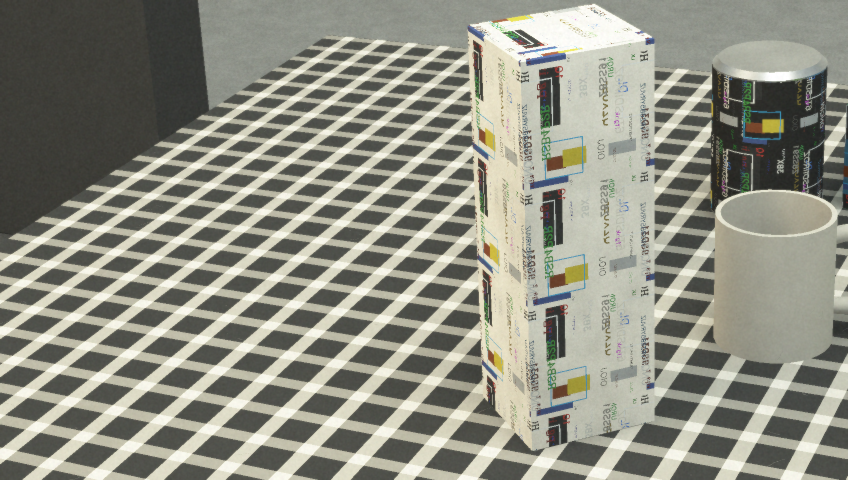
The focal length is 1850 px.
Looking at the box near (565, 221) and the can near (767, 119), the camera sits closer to the box.
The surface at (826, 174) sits 130 centimeters from the camera.
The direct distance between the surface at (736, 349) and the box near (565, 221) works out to 18 centimeters.
